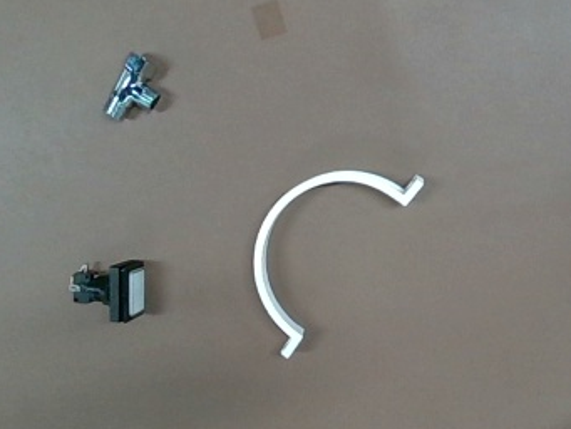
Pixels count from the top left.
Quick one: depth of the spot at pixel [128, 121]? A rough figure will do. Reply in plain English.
Looking through the camera, the spot at pixel [128, 121] is about 23 inches away.
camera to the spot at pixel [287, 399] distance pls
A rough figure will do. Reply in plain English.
The distance from the camera to the spot at pixel [287, 399] is 24 inches.
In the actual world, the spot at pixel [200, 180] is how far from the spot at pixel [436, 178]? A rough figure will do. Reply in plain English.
From the spot at pixel [200, 180] to the spot at pixel [436, 178] it is 8 inches.
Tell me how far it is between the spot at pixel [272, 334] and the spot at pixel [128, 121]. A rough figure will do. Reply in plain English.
The straight-line distance between the spot at pixel [272, 334] and the spot at pixel [128, 121] is 9 inches.
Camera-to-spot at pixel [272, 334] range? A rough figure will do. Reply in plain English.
The photo places the spot at pixel [272, 334] at a depth of 24 inches.
